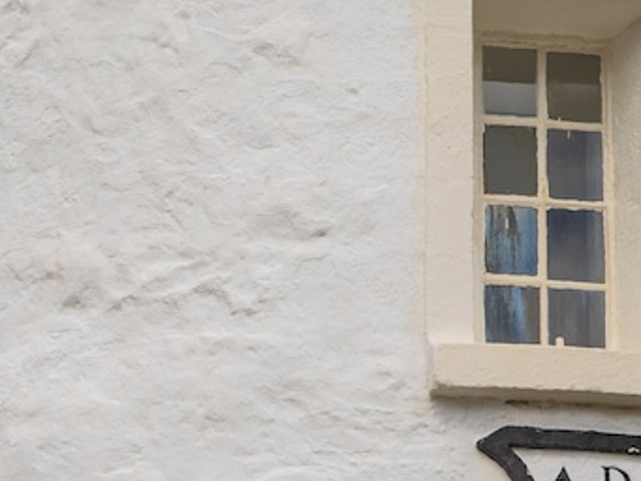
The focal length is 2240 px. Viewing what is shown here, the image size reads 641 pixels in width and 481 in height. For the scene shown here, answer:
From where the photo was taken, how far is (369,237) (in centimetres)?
662

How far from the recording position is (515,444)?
21.0 feet

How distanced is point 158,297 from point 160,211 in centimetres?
27

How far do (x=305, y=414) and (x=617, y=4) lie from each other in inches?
66.3

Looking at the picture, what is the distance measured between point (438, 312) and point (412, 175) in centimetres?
44

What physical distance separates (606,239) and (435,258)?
2.51 ft

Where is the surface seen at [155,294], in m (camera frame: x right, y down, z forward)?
(-0.49, 0.16, 6.64)

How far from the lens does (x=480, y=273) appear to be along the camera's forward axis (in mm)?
6853

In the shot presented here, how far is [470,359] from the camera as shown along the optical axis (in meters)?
6.39

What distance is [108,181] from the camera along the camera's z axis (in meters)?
6.81

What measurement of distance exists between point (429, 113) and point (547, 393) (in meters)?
0.93

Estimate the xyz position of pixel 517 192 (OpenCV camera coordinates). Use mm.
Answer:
(625, -151, 7194)

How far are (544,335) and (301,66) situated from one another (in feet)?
3.70

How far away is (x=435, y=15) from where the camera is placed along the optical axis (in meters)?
6.87

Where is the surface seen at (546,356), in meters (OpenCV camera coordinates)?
(0.64, 0.33, 6.43)

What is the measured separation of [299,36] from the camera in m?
6.86

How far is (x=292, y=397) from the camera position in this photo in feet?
21.2

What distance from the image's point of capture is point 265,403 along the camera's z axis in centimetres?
647
